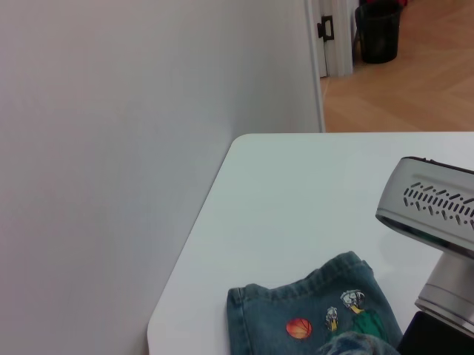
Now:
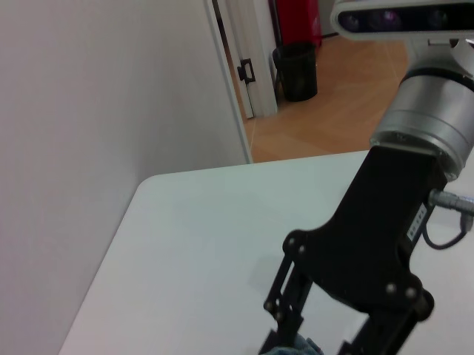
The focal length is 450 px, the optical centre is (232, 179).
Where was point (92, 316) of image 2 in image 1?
[196, 248]
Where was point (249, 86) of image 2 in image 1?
[326, 44]
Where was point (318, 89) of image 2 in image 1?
[398, 51]
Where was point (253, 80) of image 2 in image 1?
[332, 38]
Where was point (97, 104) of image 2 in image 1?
[208, 68]
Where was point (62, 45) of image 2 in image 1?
[188, 15]
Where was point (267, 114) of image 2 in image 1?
[342, 74]
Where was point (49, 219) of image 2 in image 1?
[170, 166]
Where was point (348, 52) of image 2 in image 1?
[435, 14]
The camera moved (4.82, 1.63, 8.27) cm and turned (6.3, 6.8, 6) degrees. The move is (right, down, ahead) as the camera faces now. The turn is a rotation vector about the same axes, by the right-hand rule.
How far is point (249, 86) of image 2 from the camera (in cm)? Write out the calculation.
In image 1: (326, 44)
Lens distortion: small
With the camera's turn undone = (326, 44) rotated by (-6.3, -6.8, -6) degrees = (258, 92)
Disparity in x = 258 - 249 = 9 px, too small to triangulate
Depth by eye ~ 216.8 cm
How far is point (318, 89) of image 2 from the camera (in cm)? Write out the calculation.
In image 1: (398, 51)
Lens distortion: small
With the camera's turn undone = (398, 51) rotated by (-6.3, -6.8, -6) degrees = (325, 94)
Disparity in x = 325 - 318 = 7 px, too small to triangulate
Depth by eye ~ 227.6 cm
